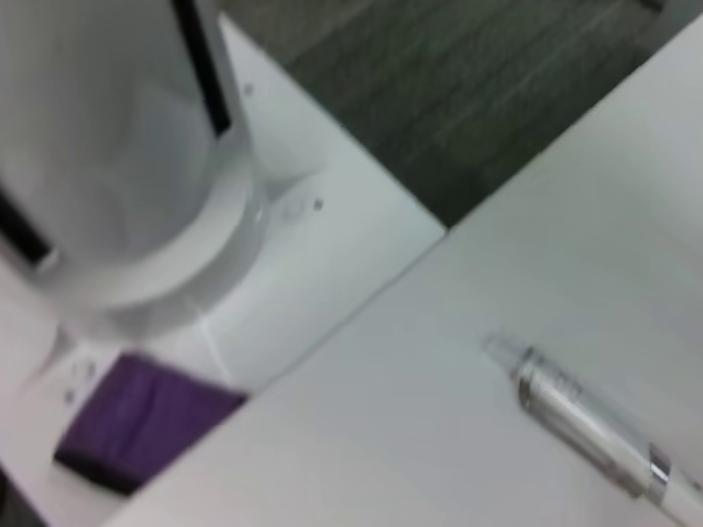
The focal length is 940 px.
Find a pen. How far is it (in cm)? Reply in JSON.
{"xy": [553, 396], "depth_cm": 26.6}
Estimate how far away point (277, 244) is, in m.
0.832
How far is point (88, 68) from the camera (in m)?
0.504
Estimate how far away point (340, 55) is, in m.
1.218
